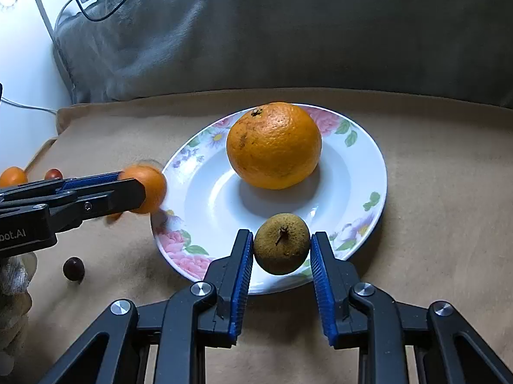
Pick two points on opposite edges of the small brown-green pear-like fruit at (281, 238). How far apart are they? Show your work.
Real size ~ 2.9 cm
Endpoints: (281, 213), (281, 275)
Size in pixels = 275 - 213 = 62 px
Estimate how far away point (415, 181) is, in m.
0.194
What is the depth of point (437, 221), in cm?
16.8
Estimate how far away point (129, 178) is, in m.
0.146
